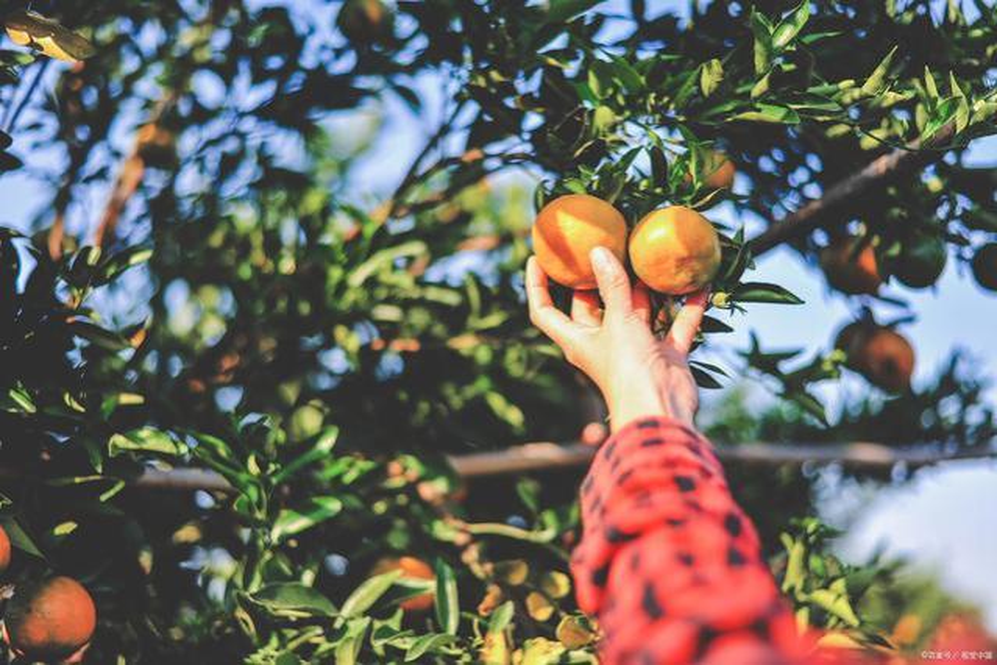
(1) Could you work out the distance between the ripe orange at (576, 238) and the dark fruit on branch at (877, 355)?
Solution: 395 millimetres
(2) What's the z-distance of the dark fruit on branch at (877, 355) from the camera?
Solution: 1209 millimetres
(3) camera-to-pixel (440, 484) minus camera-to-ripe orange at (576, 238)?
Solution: 278 millimetres
